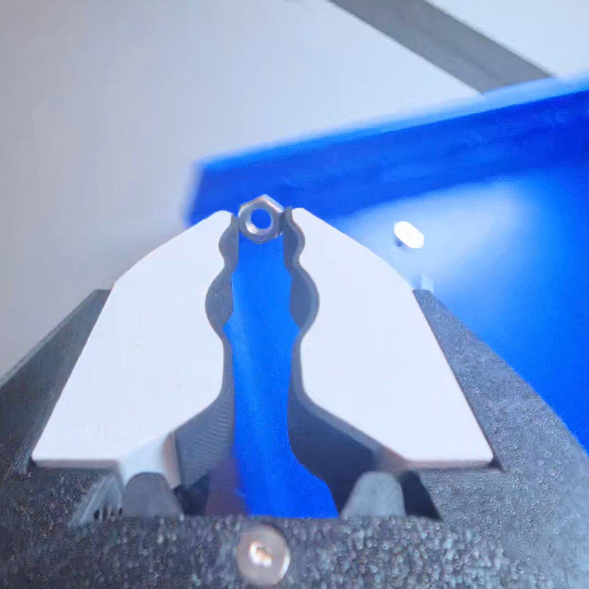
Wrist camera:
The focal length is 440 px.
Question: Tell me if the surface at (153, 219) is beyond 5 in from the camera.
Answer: Yep

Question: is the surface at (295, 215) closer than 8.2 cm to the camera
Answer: Nope

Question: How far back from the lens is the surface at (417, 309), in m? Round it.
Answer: 0.09 m

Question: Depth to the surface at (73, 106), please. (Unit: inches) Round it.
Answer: 11 in

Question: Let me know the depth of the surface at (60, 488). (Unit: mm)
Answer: 61 mm

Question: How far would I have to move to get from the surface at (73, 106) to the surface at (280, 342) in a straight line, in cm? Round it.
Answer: 21 cm

